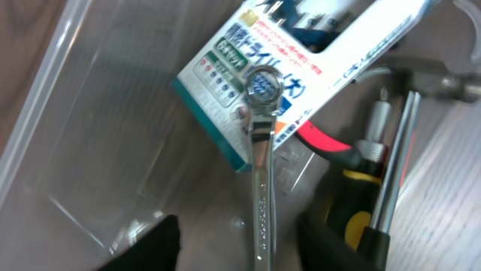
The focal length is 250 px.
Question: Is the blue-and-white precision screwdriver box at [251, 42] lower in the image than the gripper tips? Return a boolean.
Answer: false

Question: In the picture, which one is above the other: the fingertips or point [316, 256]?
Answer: the fingertips

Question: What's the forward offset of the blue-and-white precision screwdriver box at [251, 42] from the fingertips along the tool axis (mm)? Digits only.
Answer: 85

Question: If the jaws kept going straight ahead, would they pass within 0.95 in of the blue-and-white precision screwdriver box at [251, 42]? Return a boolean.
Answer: false

